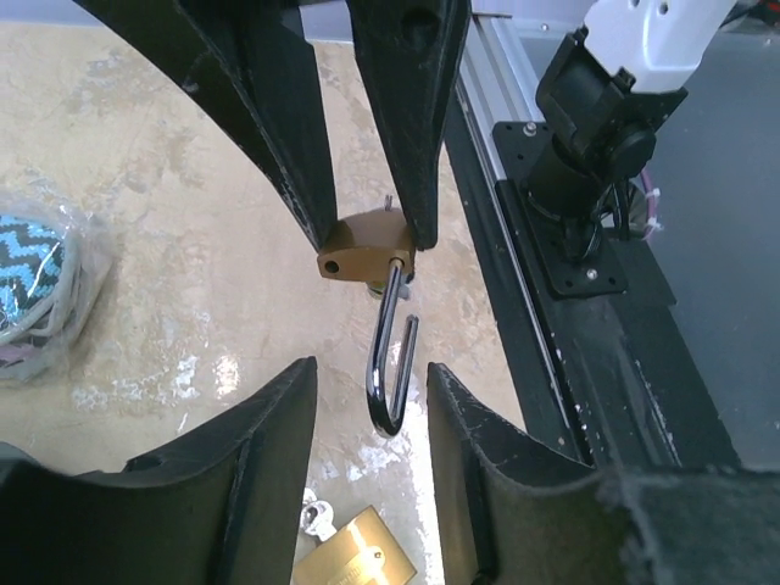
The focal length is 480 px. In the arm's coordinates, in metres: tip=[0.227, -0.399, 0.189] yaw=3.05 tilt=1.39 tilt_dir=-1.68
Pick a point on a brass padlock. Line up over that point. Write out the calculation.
Brass padlock: pixel (358, 250)
Spot straight below the gripper: (371, 374)
Gap right in the picture ≈ -0.006 m
Gap up in the picture ≈ 0.033 m
Picture right, in the arm's axes = (cos(yaw), sin(yaw)) = (cos(3.05), sin(3.05)) = (-0.996, 0.091)
Picture up, in the arm's axes = (-sin(yaw), cos(yaw)) = (-0.091, -0.996)
Move = gap right * picture right + gap up * picture up = -0.006 * (-0.996, 0.091) + 0.033 * (-0.091, -0.996) = (0.003, -0.033) m
New position = tip + move = (0.227, -0.399) + (0.003, -0.033) = (0.230, -0.432) m
Length of the move = sqrt(0.003^2 + (-0.033)^2) = 0.033 m
Lined up before moving (within 0.02 m)? 0.033 >= 0.02, so no
